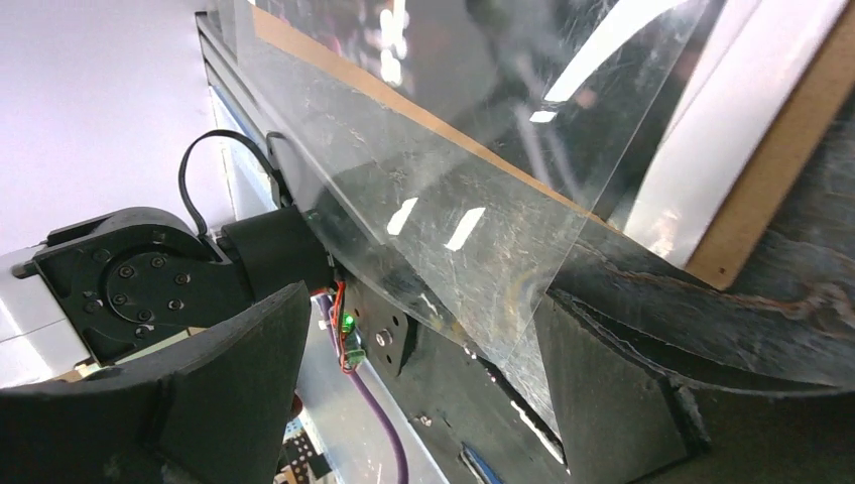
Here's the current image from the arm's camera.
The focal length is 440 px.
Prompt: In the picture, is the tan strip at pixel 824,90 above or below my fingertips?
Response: Above.

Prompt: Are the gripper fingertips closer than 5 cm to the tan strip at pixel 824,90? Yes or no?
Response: No.

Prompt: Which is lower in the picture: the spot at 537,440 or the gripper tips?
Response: The spot at 537,440.

